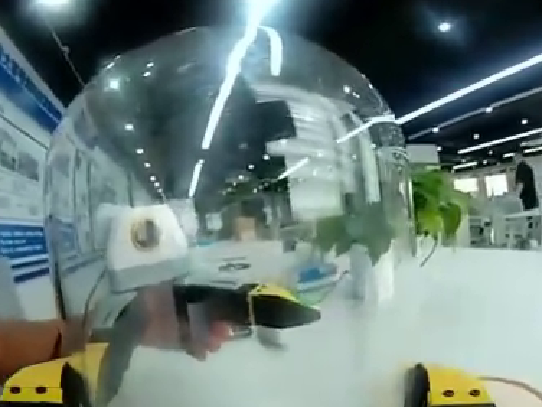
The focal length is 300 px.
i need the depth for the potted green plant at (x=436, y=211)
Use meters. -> Approximately 0.499 meters.
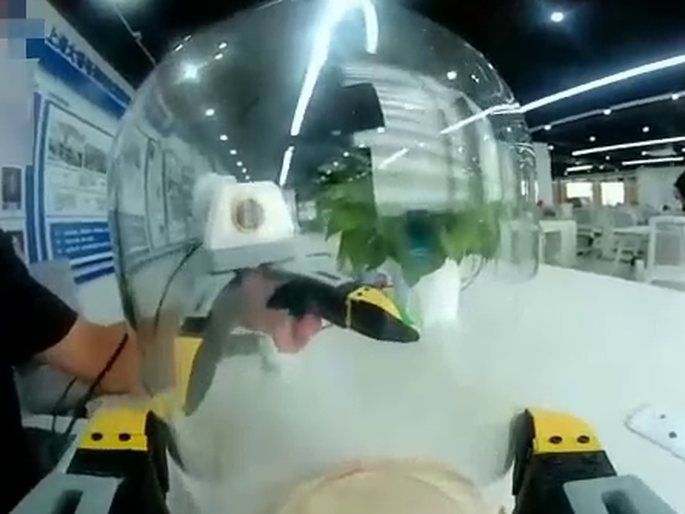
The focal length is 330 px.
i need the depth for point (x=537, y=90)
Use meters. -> Approximately 3.140 meters.
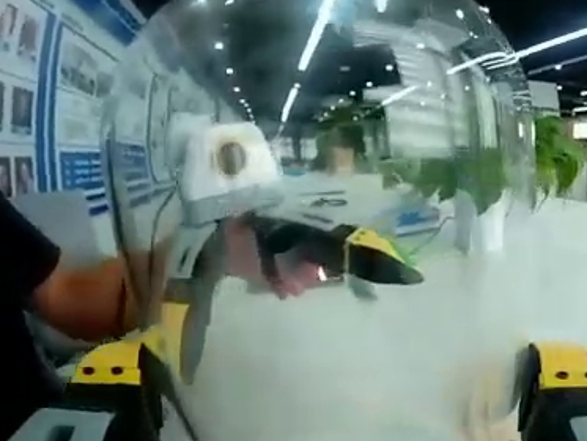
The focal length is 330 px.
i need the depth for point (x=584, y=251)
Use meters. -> Approximately 0.459 meters.
